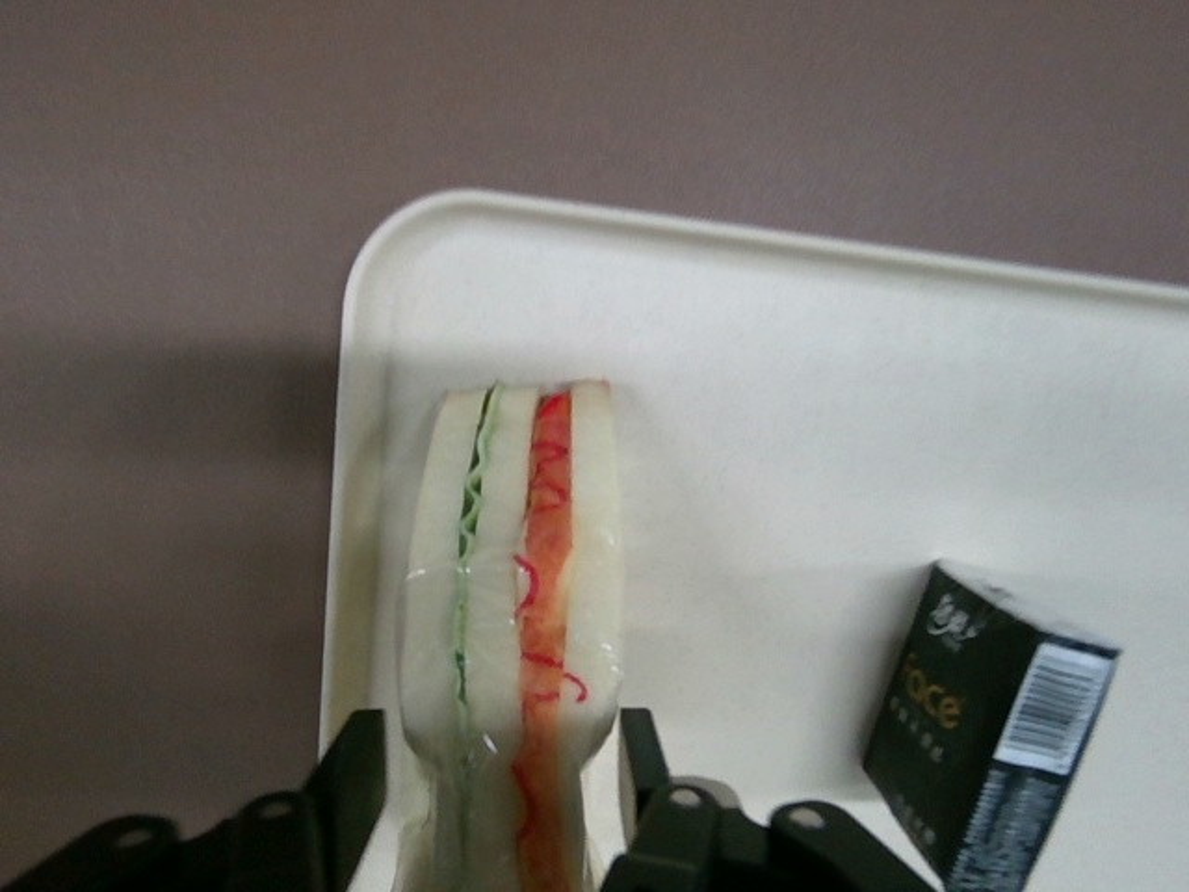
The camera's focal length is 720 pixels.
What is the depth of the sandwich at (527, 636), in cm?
13.8
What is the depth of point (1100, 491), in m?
0.22
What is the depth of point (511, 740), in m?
0.13
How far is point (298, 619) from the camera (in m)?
0.22
